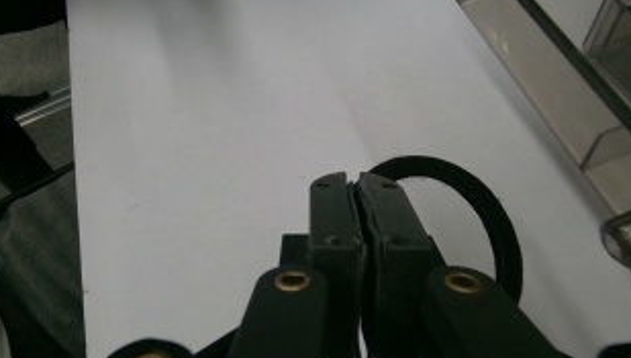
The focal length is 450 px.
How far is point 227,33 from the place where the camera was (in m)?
0.280

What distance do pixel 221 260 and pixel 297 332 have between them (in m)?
0.154

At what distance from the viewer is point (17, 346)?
304 millimetres

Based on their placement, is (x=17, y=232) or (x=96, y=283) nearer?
(x=96, y=283)

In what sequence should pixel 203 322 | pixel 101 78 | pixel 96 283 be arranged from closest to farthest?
pixel 203 322
pixel 96 283
pixel 101 78

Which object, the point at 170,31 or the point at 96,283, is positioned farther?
the point at 170,31

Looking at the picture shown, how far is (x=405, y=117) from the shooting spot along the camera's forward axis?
8.70 inches

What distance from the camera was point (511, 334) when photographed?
5.7 cm

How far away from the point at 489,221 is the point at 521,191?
0.116 metres

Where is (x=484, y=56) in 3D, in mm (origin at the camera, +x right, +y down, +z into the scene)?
(87, -63, 229)

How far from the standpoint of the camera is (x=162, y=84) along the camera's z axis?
0.270 metres

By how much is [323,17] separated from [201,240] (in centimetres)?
15.1

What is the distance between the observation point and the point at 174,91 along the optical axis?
0.265 metres

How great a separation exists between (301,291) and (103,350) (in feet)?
0.555

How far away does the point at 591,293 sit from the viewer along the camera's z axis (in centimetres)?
16.6

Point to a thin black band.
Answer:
(487, 211)

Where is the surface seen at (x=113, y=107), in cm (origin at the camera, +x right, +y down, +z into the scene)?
(-12.5, -4.4, 27.0)

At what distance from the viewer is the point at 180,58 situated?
0.278 meters
